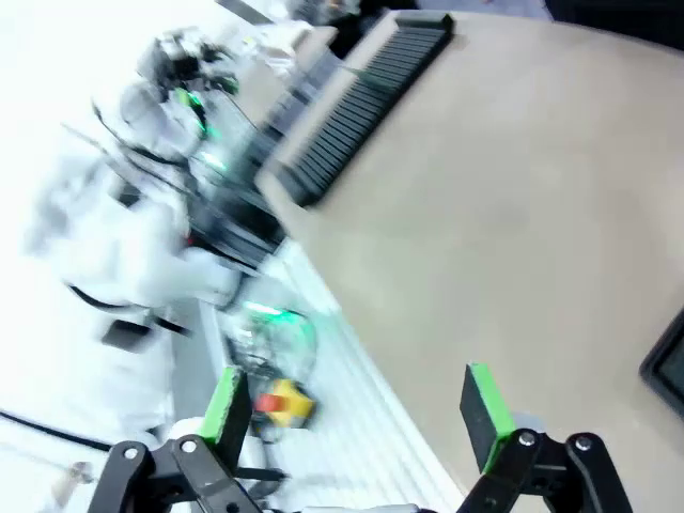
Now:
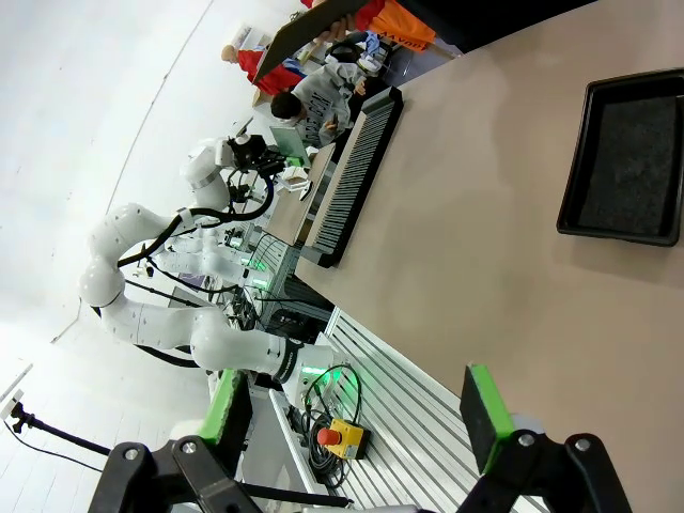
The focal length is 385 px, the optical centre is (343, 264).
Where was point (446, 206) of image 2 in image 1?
[492, 217]
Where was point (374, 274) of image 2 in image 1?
[370, 251]
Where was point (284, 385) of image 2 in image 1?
[229, 315]
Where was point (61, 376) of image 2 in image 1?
out of view
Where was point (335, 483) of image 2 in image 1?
[271, 438]
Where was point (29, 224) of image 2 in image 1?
out of view
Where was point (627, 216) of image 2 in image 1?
out of view
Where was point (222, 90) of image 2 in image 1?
out of view
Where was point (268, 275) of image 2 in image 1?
[227, 156]
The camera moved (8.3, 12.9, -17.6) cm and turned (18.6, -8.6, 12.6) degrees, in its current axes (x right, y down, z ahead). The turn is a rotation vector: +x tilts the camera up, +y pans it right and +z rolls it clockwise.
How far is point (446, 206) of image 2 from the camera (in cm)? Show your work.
Same point in image 1: (492, 217)
Lens distortion: too large to triangulate
Estimated depth ≈ 59.4 cm
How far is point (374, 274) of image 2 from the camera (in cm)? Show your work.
Same point in image 1: (370, 251)
Lens distortion: small
Without the rotation = (370, 251) rotated by (-18.6, 8.6, -12.6) degrees = (442, 367)
Parallax in y = 367 - 274 = 93 px
Pixels from centre = 367 - 264 = 103 px
Depth = (focal length · move down - pixels from centre · move ahead) / parallax = (385 · 12.9 - 103 · (-17.6)) / 93 = (4966.5 - (-1812.8)) / 93 = 6779.3 / 93 = 72.9 cm
